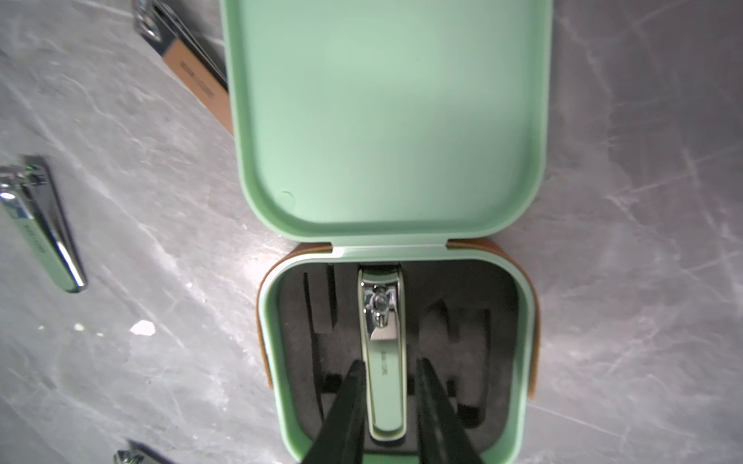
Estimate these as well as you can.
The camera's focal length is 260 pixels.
In the end effector frame, what up/down move lines me up with the mint green case at (386, 121)?
Answer:
3.1 inches up
Q: fingertip offset to the mint clipper at (381, 322) in gripper frame?
Answer:
0.0 inches right / 0.3 inches up / 0.7 inches forward
